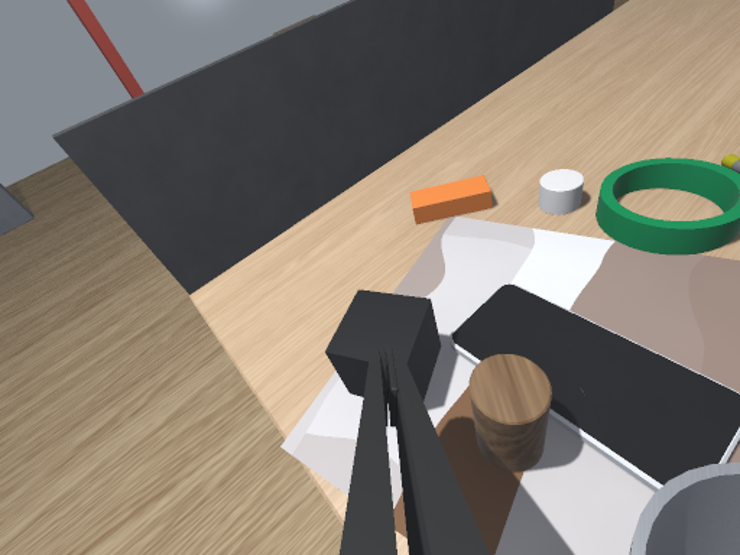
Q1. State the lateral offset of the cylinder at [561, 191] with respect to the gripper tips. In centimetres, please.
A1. For the cylinder at [561, 191]: 15.4 cm right.

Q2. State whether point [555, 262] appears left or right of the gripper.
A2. Going by the photo, right.

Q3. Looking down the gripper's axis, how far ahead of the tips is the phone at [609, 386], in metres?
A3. Roughly 0.028 m ahead of the tips.

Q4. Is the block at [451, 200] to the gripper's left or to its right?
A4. Confirmed: right.

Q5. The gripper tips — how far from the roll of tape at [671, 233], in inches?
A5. About 9.0 in straight-line.

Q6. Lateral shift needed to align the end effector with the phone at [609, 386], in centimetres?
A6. Approximately 12.6 cm right.

